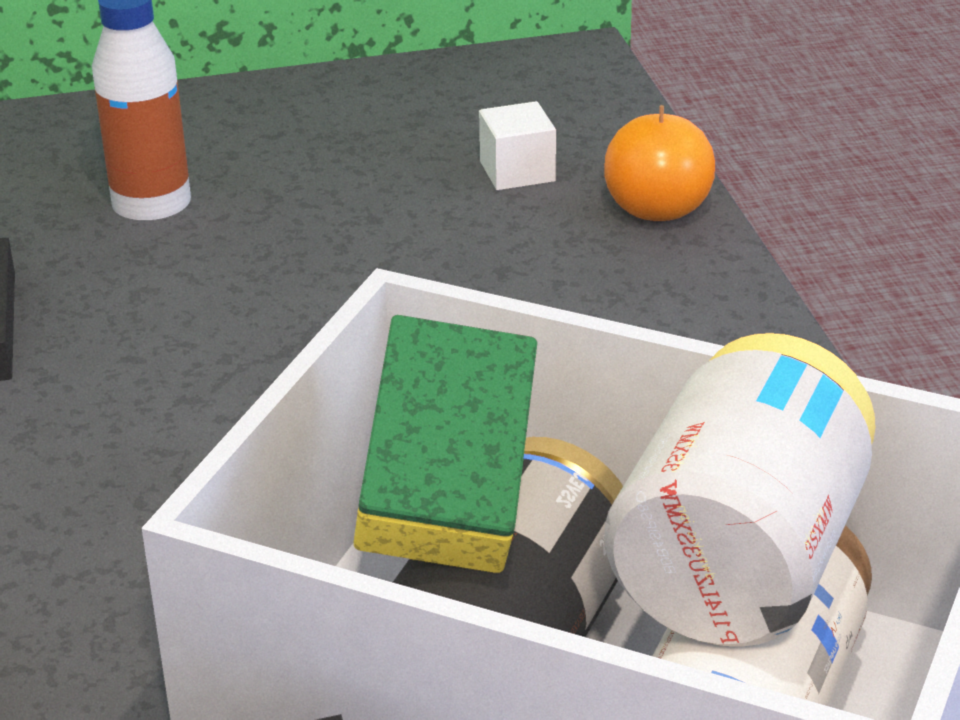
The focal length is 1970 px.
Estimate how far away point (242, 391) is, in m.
1.025
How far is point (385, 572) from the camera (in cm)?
90.0
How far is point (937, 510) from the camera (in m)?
0.827
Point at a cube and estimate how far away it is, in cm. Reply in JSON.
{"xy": [517, 145], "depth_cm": 117.7}
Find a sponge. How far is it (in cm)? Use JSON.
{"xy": [447, 444], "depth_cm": 77.0}
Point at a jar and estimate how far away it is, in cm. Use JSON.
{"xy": [744, 491], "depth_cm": 70.7}
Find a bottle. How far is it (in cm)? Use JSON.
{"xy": [139, 113], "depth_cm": 113.1}
